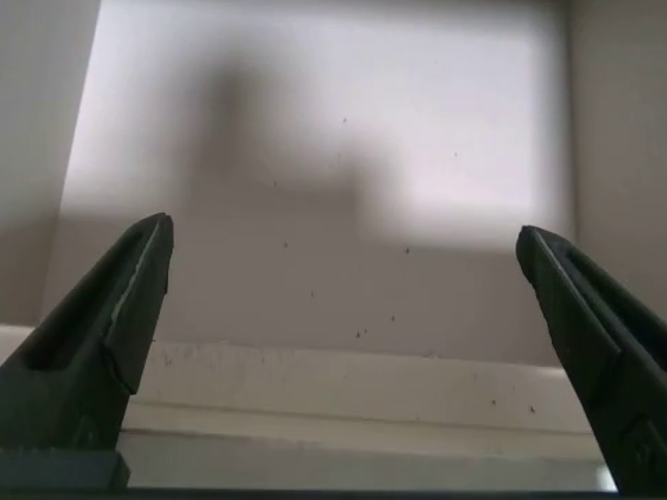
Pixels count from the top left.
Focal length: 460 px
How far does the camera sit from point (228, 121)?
299 mm
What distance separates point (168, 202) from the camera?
291 mm
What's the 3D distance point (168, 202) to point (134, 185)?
25 mm
